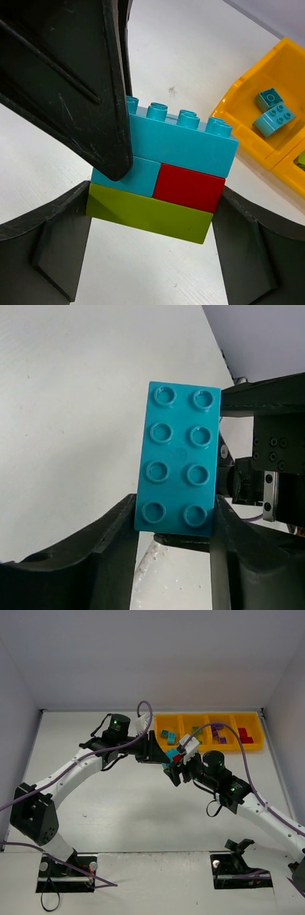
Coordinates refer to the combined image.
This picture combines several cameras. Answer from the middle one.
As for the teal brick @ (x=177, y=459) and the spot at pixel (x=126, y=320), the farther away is the spot at pixel (x=126, y=320).
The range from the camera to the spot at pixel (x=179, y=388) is 0.13 m.
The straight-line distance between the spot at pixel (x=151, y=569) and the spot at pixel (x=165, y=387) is 0.39 m.
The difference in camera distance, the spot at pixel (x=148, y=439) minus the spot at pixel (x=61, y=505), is -0.23 m.
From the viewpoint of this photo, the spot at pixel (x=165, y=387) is 0.13 m away.
